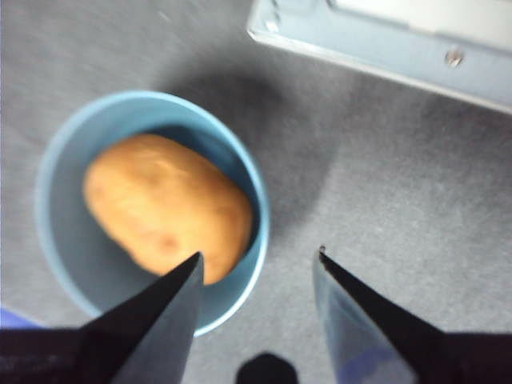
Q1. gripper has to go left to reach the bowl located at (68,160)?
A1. Yes

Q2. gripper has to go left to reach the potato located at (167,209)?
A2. Yes

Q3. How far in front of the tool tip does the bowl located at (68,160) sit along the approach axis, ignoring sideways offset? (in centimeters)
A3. Roughly 6.2 cm

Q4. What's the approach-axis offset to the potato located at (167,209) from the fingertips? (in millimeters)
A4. Roughly 38 mm

